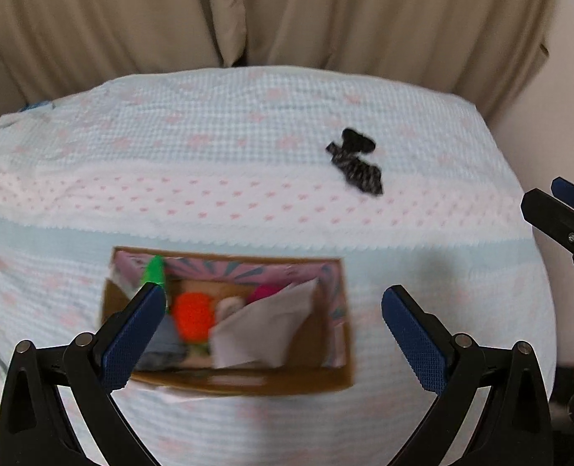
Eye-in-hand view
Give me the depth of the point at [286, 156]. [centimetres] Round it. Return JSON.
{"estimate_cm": 52}

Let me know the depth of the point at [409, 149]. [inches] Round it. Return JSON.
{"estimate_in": 22}

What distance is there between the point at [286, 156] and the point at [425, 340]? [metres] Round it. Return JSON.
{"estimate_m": 0.49}

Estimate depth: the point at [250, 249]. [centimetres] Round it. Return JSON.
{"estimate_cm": 43}

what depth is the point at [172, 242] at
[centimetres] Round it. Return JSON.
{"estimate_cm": 42}

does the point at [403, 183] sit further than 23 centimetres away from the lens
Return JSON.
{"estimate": true}

